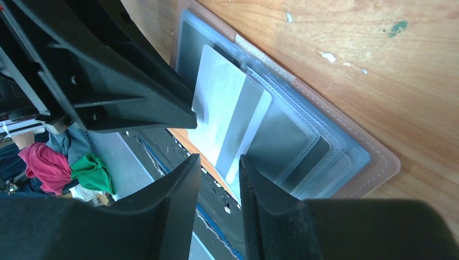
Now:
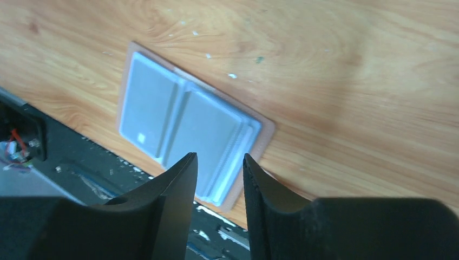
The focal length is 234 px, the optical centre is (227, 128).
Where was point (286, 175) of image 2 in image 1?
hidden
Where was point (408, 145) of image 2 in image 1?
out of view
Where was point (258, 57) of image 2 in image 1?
[397, 22]
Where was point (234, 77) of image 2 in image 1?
[333, 60]
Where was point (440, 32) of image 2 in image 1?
out of view
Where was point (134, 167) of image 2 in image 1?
[187, 152]
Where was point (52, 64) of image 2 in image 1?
hidden
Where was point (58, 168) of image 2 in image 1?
[127, 132]
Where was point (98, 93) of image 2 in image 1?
hidden
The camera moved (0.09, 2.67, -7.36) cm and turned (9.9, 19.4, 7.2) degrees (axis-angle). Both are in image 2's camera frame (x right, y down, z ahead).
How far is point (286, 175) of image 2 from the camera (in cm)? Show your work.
In image 1: hidden, so can't triangulate
Estimated depth ~ 18.8 cm
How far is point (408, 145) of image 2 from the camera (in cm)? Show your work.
In image 1: out of view, so can't triangulate
Estimated depth ~ 14.4 cm
